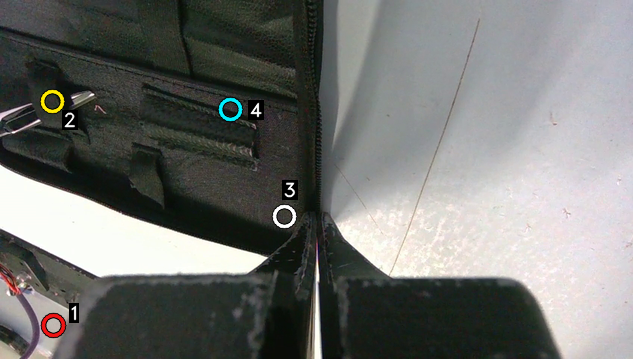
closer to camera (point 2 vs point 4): Point 4
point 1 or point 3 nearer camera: Point 3
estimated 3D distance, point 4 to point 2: 0.097 meters
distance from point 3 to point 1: 0.569 meters
